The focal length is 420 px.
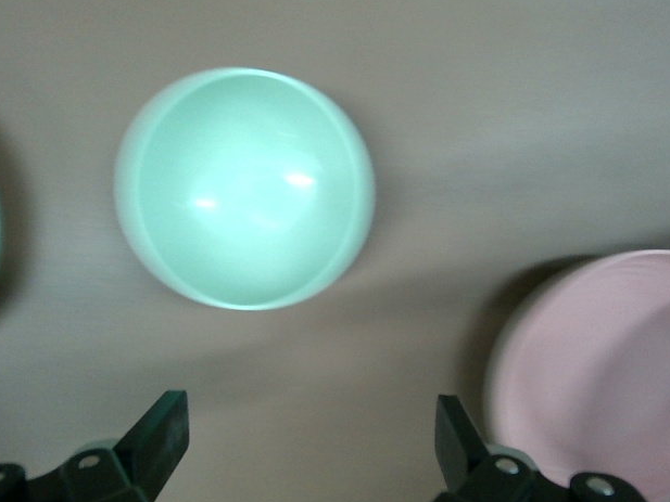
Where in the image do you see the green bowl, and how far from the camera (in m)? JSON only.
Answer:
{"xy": [247, 189], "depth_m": 0.275}

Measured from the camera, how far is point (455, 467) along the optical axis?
0.123 meters

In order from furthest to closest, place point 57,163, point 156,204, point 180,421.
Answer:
point 57,163
point 156,204
point 180,421

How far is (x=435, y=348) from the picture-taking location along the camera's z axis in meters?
0.305

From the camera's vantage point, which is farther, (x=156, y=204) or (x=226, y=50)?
(x=226, y=50)

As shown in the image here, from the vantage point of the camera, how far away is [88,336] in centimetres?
28.8

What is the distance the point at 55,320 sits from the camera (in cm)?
28.5

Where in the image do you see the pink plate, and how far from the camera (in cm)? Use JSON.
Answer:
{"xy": [608, 373], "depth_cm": 30.3}

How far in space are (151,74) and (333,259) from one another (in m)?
0.173

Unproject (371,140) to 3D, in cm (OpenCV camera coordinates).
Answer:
(2.5, -7.6, 28.9)

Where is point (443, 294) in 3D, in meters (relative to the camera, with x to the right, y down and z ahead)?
(0.078, 0.031, 0.302)

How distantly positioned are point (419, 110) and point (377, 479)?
10.66 inches

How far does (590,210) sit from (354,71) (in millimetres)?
198

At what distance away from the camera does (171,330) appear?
0.292 m

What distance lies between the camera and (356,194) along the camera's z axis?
24.7 centimetres

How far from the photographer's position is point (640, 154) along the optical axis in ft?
0.999

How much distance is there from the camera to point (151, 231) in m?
0.235

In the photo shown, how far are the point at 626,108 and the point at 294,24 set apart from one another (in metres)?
0.243

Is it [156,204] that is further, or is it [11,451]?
[11,451]
